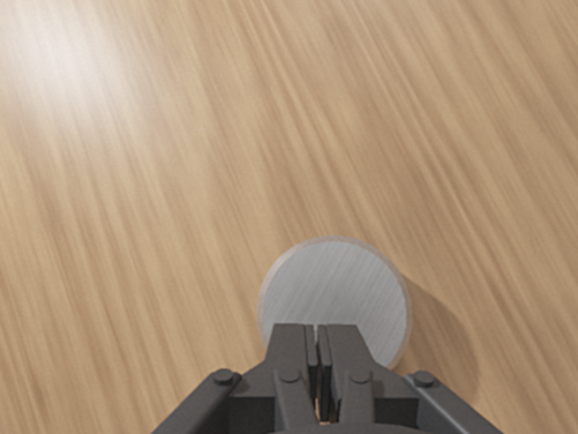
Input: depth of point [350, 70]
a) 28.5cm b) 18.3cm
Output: a
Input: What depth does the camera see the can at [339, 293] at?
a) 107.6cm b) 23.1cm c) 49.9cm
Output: b
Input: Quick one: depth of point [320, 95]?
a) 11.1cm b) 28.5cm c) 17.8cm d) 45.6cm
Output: b
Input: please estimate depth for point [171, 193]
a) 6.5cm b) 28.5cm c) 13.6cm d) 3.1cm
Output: b
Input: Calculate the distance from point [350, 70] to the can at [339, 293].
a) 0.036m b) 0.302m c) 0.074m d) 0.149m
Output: d
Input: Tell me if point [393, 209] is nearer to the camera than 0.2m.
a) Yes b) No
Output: b
